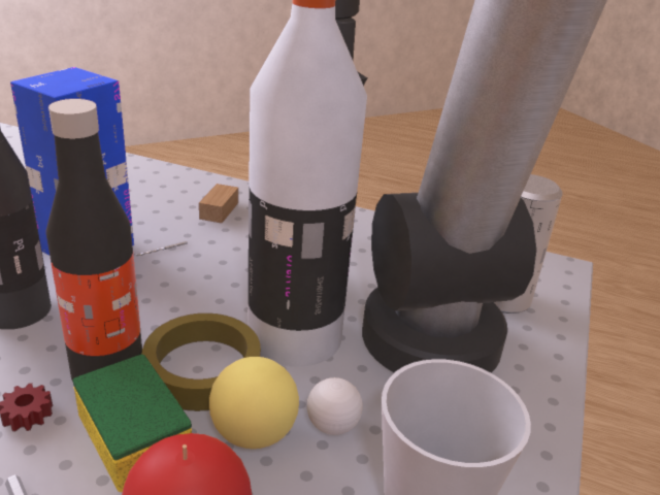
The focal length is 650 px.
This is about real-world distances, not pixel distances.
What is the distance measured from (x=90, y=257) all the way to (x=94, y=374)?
0.308 feet

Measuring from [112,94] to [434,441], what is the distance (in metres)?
0.43

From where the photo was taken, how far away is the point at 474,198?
1.559ft

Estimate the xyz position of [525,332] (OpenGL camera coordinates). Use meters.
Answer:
(0.190, -0.083, -0.638)

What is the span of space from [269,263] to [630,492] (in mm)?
1327

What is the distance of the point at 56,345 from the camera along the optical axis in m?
0.57

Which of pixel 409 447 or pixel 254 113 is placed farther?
pixel 254 113

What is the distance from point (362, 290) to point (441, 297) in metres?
0.16

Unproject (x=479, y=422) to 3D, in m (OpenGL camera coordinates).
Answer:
(0.101, -0.119, -0.443)

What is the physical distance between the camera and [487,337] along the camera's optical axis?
1.866ft

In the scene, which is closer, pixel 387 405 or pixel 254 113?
pixel 387 405

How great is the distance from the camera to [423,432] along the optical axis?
459 mm

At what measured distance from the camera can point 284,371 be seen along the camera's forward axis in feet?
1.56

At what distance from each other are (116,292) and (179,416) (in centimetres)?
10.5

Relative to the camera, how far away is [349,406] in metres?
0.48

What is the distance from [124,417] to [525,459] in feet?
0.98

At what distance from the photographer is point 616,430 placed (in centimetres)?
165.4

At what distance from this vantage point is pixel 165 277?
0.67 metres

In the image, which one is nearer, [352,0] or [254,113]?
[254,113]

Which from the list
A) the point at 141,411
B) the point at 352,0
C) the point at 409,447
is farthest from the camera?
the point at 352,0

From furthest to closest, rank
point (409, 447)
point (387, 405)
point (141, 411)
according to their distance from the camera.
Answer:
point (141, 411)
point (387, 405)
point (409, 447)

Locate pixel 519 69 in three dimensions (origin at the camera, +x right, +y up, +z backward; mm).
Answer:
(116, 109, -403)

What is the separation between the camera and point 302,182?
0.48 metres
